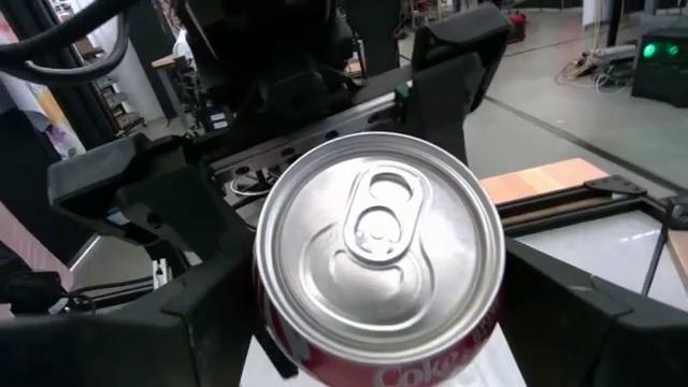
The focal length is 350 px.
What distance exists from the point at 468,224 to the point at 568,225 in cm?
56.3

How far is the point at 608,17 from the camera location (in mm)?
4107

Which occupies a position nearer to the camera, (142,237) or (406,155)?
(406,155)

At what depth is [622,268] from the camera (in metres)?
0.456

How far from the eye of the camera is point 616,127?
8.996ft

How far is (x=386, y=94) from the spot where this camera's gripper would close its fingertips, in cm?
7.7

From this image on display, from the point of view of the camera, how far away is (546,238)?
21.10 inches

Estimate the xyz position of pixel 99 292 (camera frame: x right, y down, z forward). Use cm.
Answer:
(-51.7, 20.5, 72.0)

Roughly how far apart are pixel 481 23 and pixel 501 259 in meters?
0.114

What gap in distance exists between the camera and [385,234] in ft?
0.272

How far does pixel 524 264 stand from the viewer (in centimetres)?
8.1

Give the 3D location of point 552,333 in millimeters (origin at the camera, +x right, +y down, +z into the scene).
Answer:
(44, 29, 73)

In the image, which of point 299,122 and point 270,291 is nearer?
point 270,291

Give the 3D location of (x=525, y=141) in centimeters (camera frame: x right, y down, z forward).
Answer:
(148.0, -44.5, 285.3)

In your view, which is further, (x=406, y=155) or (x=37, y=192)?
(x=37, y=192)

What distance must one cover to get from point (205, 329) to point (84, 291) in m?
0.766

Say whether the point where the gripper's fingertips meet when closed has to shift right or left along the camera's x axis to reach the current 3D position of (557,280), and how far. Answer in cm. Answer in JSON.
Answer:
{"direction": "right", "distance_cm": 3.3}

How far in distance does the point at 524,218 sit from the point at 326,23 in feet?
1.729

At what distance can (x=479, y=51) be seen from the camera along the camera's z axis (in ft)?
0.491

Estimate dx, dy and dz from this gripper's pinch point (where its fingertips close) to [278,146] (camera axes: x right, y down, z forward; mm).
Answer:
(-39, -39, 36)

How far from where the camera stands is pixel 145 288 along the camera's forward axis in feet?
2.067

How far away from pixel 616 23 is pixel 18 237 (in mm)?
6009

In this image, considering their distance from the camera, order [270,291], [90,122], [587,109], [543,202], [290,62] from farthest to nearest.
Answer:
[587,109] > [543,202] > [90,122] > [290,62] > [270,291]

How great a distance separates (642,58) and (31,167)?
196.44 inches

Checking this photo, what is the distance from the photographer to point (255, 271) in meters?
0.084

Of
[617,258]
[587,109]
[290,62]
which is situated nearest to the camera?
[290,62]

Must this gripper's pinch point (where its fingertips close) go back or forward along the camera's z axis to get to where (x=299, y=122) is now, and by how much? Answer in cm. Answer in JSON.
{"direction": "forward", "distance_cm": 3.3}
